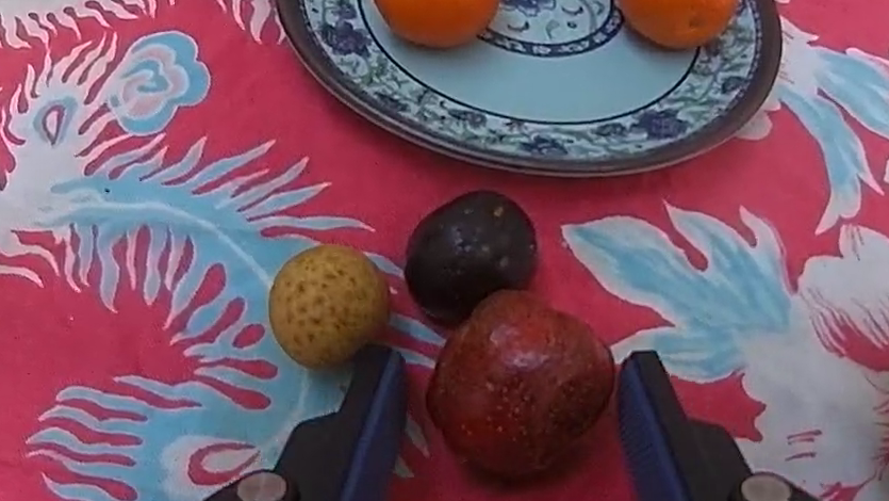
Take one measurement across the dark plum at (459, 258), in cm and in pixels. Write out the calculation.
True span: about 2.7 cm
Edges: (409, 287), (530, 220)
Apparent span = sqrt((530 - 409)^2 + (287 - 220)^2) = 138 px
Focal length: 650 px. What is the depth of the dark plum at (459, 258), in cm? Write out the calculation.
Depth = focal length * true span / apparent span = 650 * 2.7 / 138 = 12.7 cm
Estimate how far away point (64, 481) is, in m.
0.103
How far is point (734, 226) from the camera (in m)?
0.156
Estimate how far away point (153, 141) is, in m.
0.148
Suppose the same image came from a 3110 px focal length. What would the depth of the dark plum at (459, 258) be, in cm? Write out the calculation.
Depth = focal length * true span / apparent span = 3110 * 2.7 / 138 = 60.8 cm
